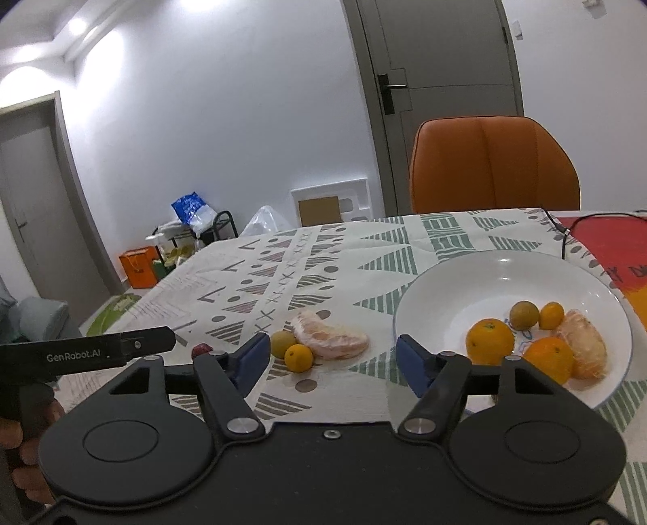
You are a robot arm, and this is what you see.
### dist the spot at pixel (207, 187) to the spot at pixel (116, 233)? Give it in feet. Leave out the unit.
4.0

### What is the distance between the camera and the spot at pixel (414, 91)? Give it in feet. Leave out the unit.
4.6

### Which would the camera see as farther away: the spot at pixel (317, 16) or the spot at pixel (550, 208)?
spot at pixel (317, 16)

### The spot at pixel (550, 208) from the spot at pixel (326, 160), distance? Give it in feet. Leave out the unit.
4.3

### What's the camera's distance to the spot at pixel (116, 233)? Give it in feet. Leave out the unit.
7.4

